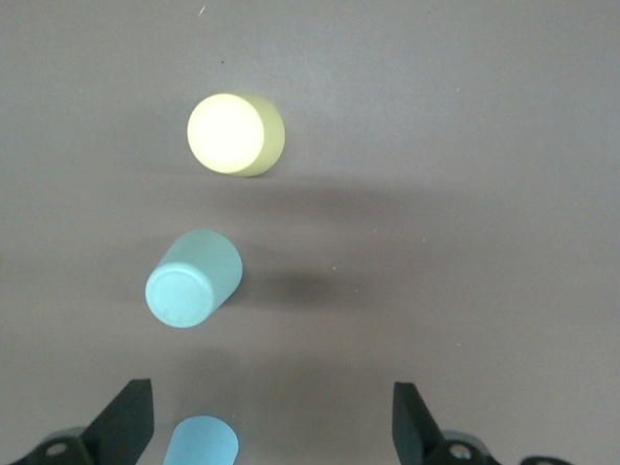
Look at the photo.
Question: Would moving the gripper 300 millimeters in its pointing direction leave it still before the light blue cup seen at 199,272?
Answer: no

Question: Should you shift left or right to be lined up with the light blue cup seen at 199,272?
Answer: left

